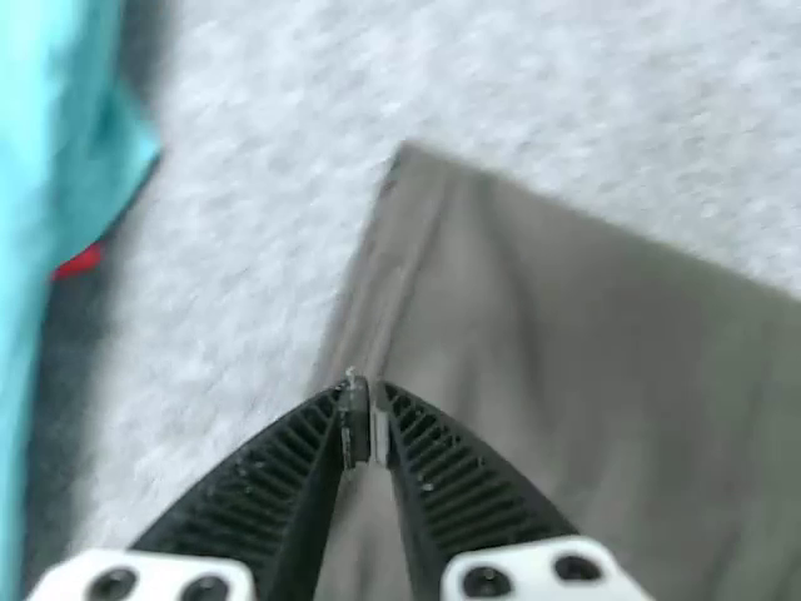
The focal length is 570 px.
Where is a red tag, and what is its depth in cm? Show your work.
Location: (79, 262)
Endpoints: (57, 280), (100, 250)
Apparent size = sqrt((100 - 57)^2 + (280 - 250)^2) = 52 px
Actual size: about 1.9 cm
Depth = focal length * actual size / apparent size = 570 * 1.9 / 52 = 20.8 cm
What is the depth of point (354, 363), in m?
0.21
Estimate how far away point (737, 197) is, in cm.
22.8
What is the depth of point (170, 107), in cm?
20.7
